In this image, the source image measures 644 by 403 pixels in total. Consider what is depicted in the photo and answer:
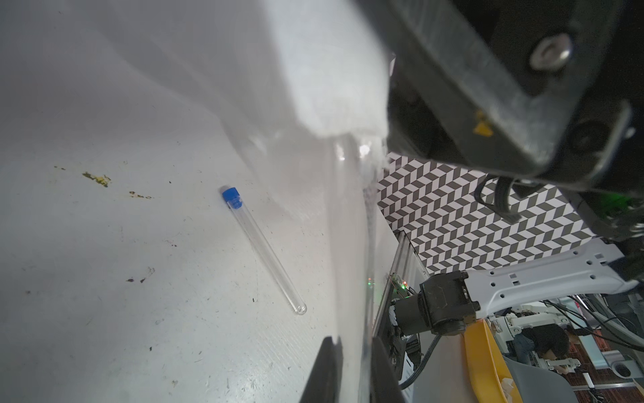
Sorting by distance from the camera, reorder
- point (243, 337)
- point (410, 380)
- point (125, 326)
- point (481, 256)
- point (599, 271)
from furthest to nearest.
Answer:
point (481, 256) → point (410, 380) → point (599, 271) → point (243, 337) → point (125, 326)

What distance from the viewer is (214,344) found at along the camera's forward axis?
194 mm

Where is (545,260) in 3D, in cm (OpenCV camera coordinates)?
(29.1, 6.2, 31.4)

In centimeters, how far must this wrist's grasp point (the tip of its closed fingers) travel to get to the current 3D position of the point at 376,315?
34.4

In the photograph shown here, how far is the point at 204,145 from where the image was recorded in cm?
26.5

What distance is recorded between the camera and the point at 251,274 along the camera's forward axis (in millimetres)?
248

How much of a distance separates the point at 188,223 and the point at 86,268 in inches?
2.91

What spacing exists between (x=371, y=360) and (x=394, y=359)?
1.130ft

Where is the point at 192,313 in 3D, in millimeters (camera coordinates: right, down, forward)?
(-123, 80, 190)

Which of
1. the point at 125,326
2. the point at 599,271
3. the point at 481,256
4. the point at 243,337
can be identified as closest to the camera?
the point at 125,326

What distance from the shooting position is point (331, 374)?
0.071 m

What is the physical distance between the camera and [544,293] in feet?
0.988

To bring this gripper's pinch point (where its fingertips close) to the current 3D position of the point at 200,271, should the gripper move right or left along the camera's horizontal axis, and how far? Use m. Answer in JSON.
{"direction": "left", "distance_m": 0.127}

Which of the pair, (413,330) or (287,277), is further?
(413,330)

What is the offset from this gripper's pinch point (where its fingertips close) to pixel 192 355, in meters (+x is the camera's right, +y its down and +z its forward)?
(-0.116, 0.056, 0.083)

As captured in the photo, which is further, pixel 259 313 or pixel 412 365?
pixel 412 365

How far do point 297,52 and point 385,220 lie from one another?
656 mm

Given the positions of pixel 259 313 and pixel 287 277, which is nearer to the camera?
pixel 259 313

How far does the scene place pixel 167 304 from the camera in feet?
0.588

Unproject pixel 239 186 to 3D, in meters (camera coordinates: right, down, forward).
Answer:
(-0.122, -0.030, 0.283)

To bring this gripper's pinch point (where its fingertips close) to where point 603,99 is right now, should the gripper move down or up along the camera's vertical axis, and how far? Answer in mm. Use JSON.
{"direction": "up", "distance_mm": 76}

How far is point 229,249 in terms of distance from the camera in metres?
0.240

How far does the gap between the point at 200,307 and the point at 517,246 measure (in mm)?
728

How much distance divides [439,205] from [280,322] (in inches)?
21.05

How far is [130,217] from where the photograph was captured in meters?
0.183

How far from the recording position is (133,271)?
0.171 meters

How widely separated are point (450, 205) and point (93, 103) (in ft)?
2.238
